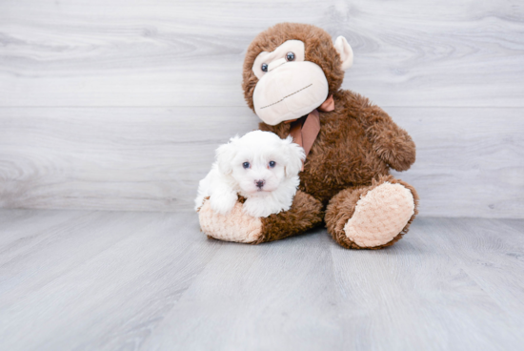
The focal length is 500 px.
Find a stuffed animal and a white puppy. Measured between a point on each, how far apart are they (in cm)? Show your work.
Stuffed animal: at (327, 143), depth ≈ 78.6 cm
White puppy: at (253, 175), depth ≈ 70.5 cm
Difference in the image plane ≈ 12.4 cm
Depth difference = 78.6 − 70.5 = 8.1 cm
Total distance = √(difference in the image plane² + depth difference²) = √(12.4² + 8.1²) = 14.8 cm
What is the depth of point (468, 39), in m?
0.881
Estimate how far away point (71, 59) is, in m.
0.964
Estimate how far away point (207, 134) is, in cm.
94.4
